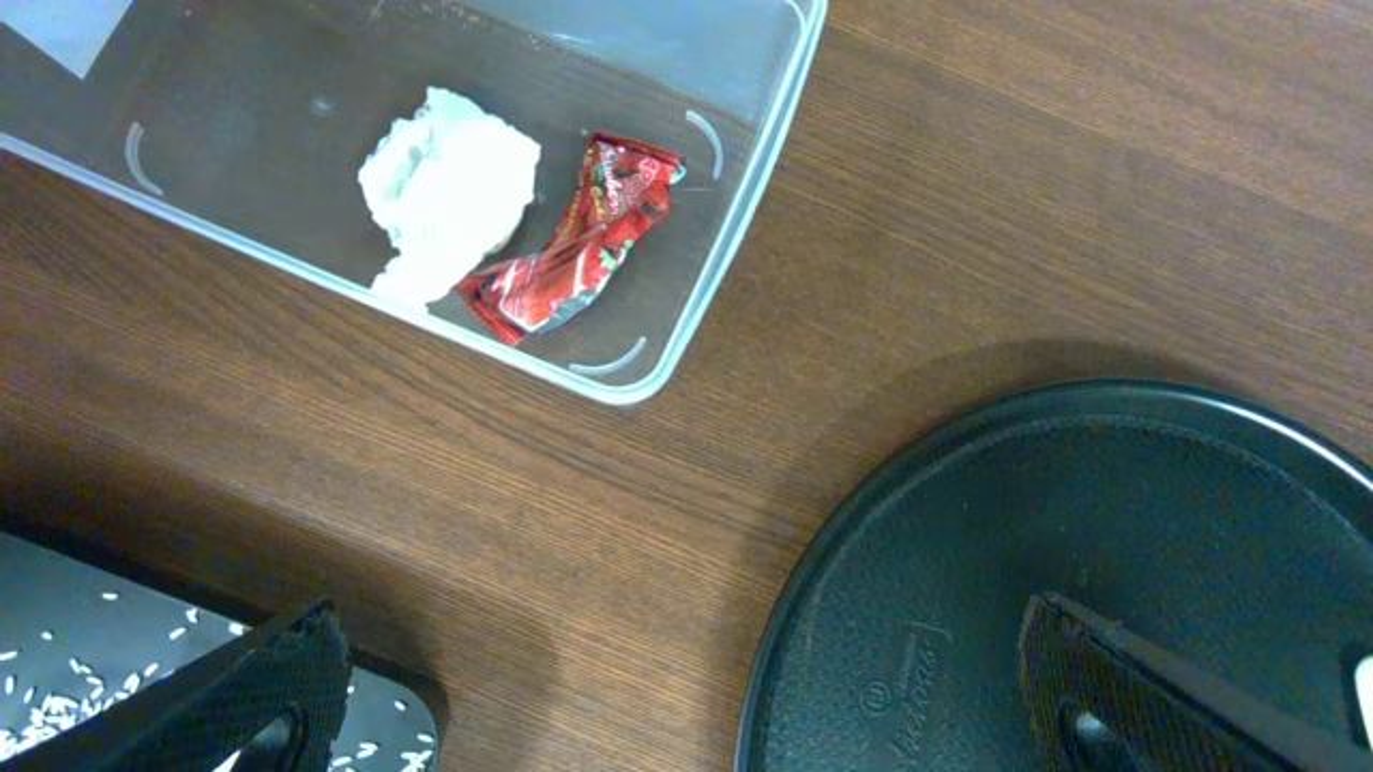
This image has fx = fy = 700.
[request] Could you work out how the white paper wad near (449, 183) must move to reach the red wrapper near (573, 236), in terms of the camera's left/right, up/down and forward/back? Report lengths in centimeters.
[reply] right: 5.6, down: 2.4, back: 0.2
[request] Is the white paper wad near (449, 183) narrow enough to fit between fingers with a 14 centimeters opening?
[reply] yes
